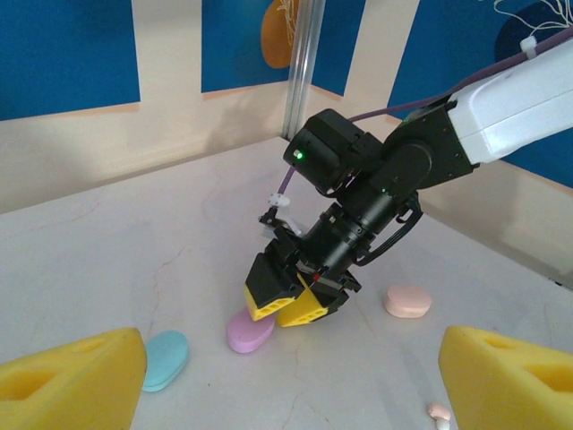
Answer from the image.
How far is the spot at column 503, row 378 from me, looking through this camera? 6.6 centimetres
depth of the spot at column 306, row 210 63.0 centimetres
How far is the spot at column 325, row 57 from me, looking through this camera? 80.1 centimetres
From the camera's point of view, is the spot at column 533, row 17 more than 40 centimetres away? yes
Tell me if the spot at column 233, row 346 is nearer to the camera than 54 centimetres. yes
